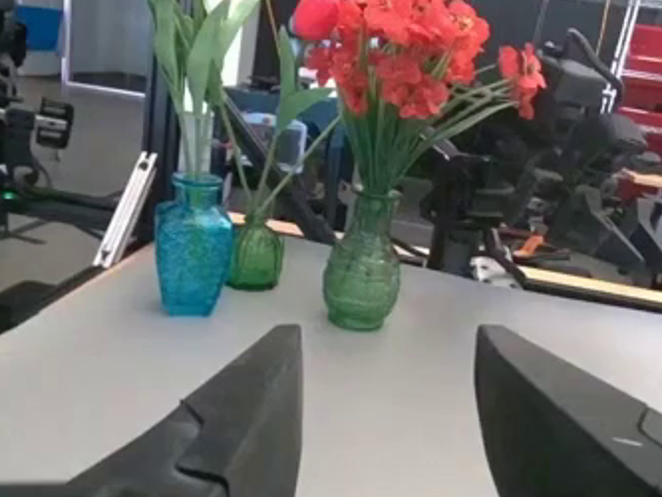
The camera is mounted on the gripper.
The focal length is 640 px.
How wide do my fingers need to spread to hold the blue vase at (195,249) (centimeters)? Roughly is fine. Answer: 7 cm.
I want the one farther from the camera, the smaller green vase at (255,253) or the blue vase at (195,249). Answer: The smaller green vase.
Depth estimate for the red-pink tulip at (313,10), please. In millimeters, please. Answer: 504 mm.
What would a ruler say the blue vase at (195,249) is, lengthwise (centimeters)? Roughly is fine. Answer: 13 cm.
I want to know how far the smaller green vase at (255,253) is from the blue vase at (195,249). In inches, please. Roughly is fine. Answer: 4 in.
